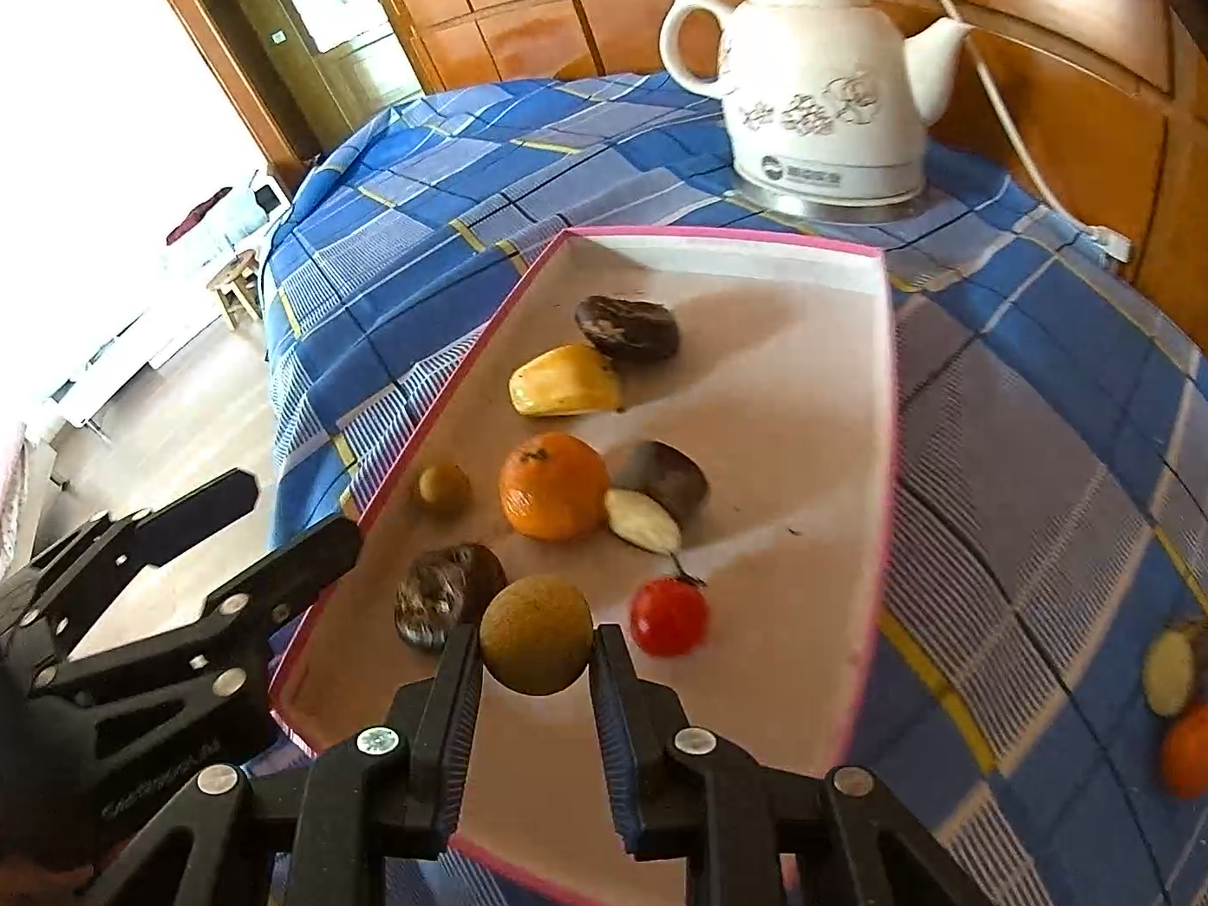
Which way, leftward or rightward in the camera's view, must the orange round citrus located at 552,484 be slid to knock into the white kettle?
Rightward.

If a point cloud filter discards everything beyond a cutoff distance, which of the small pale-yellow round fruit located at 538,625 or the orange round citrus could survive while the other is cut?
The small pale-yellow round fruit.

If this shot were printed on clear film and looked at from the back, would the white kettle appear on the right or left of the small pale-yellow round fruit located at 538,625?
Left.

If y increases upward from the bottom of the image, is the y of the small tan round fruit located at 441,488 minus the y of the white kettle negative or positive?
Negative.

If both were identical tools, which would look larger to this wrist camera, the small pale-yellow round fruit located at 538,625 or the orange round citrus?
The small pale-yellow round fruit.

